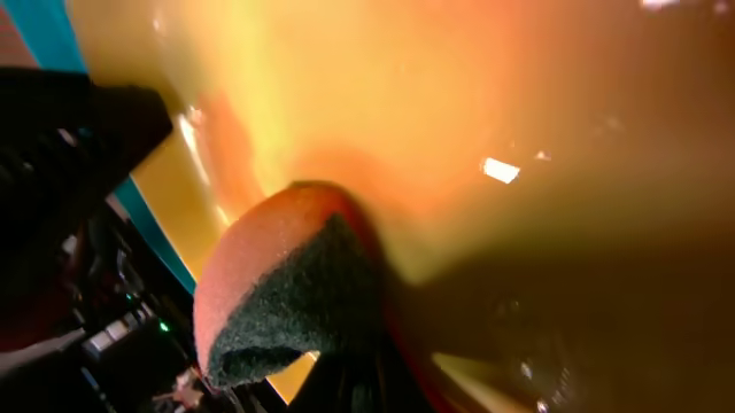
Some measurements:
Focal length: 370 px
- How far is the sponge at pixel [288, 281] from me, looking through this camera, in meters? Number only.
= 0.077
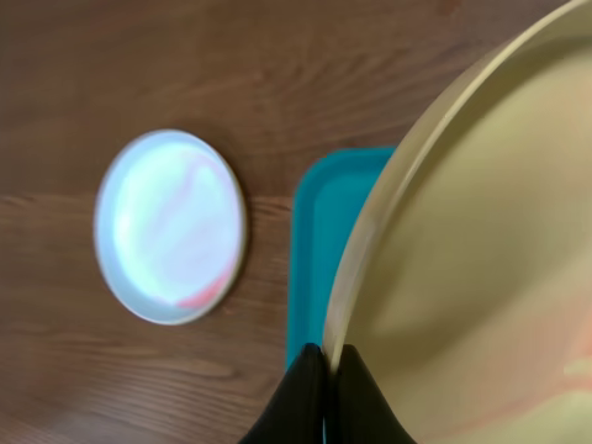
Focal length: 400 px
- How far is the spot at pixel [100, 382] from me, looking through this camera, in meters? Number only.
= 0.463
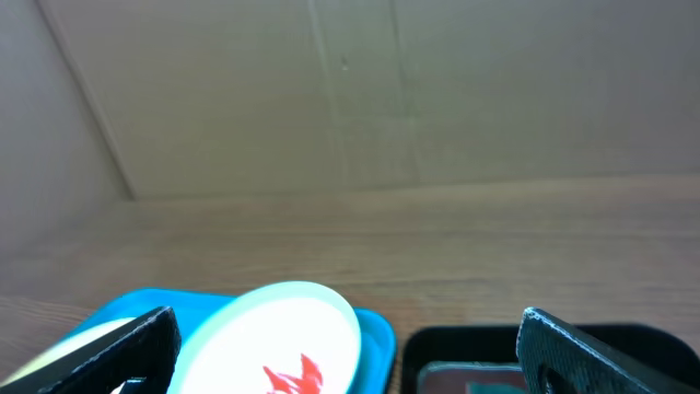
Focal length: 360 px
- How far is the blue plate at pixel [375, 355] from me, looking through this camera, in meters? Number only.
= 0.323
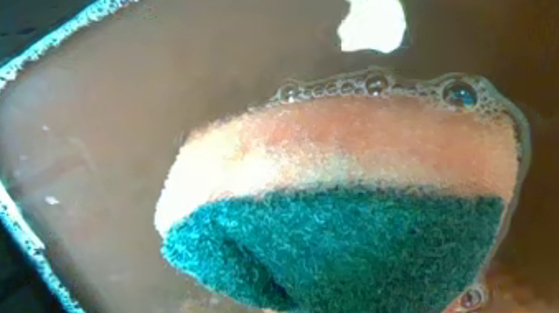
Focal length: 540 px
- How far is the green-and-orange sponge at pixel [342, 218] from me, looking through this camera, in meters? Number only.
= 0.080
